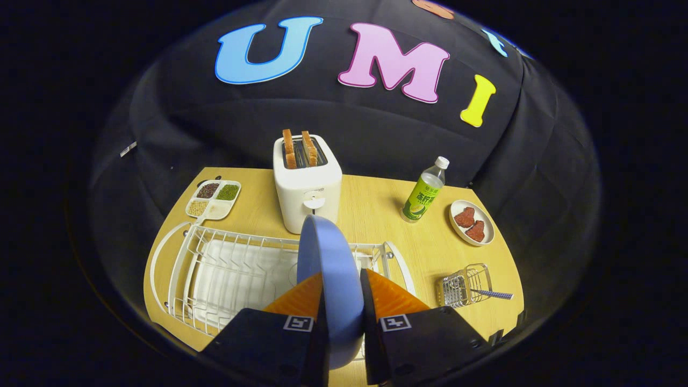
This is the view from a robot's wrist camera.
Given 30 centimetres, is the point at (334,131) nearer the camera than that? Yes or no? No
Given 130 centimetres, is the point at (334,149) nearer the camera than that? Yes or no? Yes
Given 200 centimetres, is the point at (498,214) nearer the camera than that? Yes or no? Yes
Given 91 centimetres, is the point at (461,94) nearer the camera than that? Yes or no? Yes
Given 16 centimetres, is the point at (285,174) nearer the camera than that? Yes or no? No
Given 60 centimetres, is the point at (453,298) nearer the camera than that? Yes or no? Yes
